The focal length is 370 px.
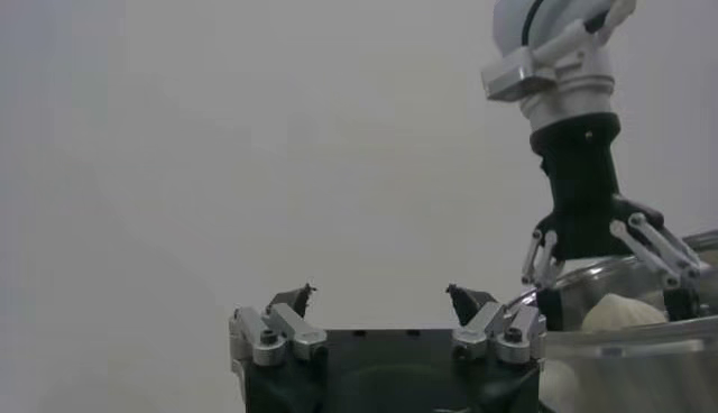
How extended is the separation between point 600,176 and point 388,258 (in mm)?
368

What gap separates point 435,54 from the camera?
2.160ft

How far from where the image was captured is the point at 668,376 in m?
0.215

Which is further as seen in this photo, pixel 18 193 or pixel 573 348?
pixel 18 193

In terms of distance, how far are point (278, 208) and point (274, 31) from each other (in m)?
0.296

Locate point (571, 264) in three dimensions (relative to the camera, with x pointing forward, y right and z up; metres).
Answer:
(0.638, 0.366, -0.098)

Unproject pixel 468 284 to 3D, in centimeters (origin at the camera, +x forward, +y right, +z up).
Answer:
(62.3, 18.2, -12.9)

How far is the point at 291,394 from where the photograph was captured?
0.446ft

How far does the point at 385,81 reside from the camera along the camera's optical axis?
25.23 inches

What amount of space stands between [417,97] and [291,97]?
219mm

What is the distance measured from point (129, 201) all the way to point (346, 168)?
1.127 ft

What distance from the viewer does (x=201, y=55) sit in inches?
23.43

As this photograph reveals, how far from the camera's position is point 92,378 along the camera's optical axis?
54.9 cm

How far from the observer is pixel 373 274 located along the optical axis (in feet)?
2.004

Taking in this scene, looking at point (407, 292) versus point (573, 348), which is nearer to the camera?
point (573, 348)

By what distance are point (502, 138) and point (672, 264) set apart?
16.81 inches

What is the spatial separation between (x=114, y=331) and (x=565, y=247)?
621mm

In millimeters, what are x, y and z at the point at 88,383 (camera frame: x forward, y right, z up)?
(548, -410, -263)

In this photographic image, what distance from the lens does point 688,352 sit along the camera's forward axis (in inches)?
8.21

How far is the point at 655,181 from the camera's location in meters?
0.686
